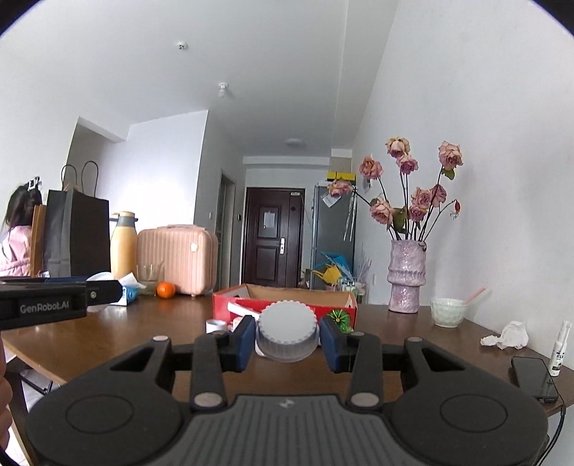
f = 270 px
From where the camera stands, is the spot at column 328, row 74 or the spot at column 357, row 258 closer?
The spot at column 328, row 74

From where the camera stands, is the spot at column 149, row 117 or the spot at column 355, row 67 closer?
The spot at column 355, row 67

From where the camera stands, is the spot at column 205, row 212 or the spot at column 304, row 197 closer?
The spot at column 205, row 212

Find the distance between the spot at column 357, row 258 and the spot at column 94, row 145.
About 4.31 m

Give the depth of the spot at column 94, row 145 relative to the camera.
About 3.15 m

The spot at column 304, row 197 and the spot at column 149, row 117: distance?
About 3.20 m

